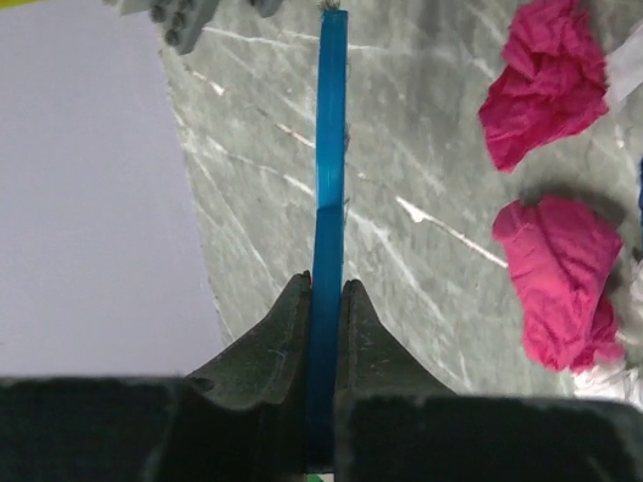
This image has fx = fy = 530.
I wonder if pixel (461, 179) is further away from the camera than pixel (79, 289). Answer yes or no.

no

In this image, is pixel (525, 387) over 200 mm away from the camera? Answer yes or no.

yes

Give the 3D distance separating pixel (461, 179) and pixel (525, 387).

126 mm

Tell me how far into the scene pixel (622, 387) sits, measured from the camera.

223 mm

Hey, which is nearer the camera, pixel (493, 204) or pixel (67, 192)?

pixel (493, 204)

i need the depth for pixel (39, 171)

452 mm

